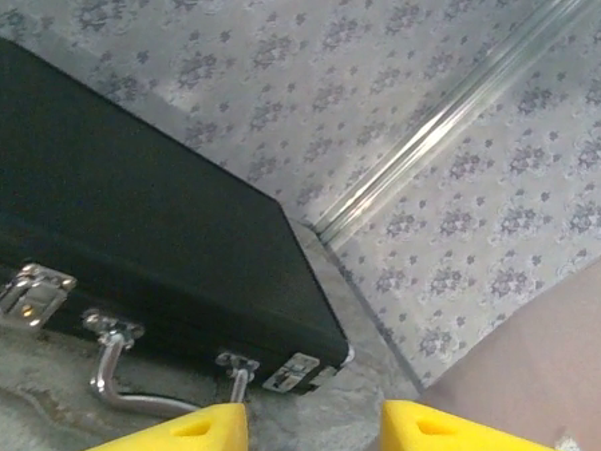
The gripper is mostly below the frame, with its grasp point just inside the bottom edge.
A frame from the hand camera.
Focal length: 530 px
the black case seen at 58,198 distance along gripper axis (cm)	18.6
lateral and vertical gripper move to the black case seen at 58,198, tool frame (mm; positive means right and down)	[-133, 30]
